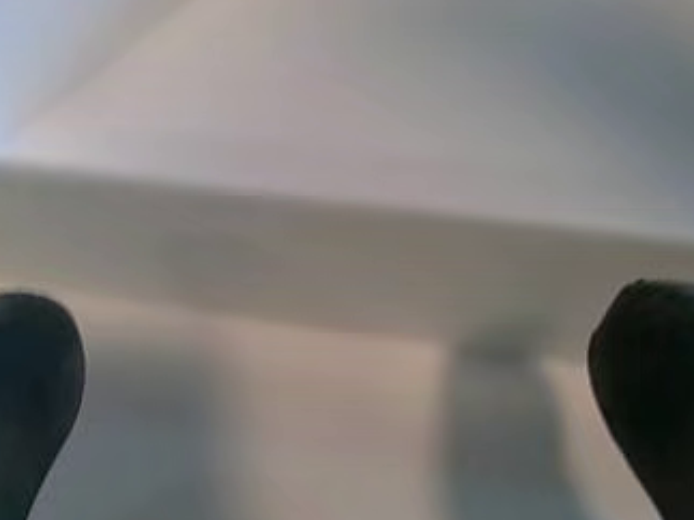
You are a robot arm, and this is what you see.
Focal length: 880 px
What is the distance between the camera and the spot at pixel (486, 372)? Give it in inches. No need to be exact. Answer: 5 in
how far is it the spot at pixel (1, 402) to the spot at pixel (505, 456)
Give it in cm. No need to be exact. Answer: 7 cm
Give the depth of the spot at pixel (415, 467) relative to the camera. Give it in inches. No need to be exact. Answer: 5 in
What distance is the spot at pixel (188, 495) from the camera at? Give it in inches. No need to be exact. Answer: 5 in
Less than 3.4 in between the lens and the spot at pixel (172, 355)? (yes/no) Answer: No
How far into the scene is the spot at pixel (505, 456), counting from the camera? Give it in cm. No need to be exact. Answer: 13 cm
